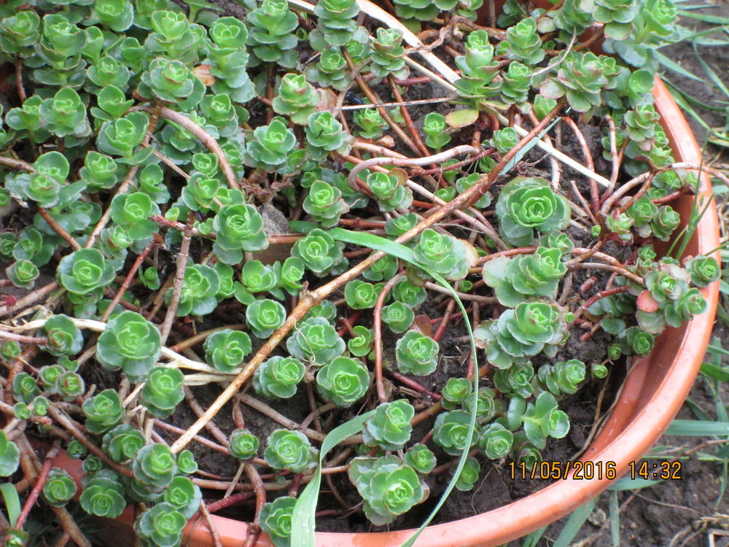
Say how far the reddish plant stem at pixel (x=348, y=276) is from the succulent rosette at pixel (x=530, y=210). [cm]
7.5 cm.
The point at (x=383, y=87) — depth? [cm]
47.0 cm.
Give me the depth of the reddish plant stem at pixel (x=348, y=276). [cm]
40.1 cm.
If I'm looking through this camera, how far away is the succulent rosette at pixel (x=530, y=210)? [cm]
40.4 cm.
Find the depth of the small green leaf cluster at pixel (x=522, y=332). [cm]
38.7 cm.
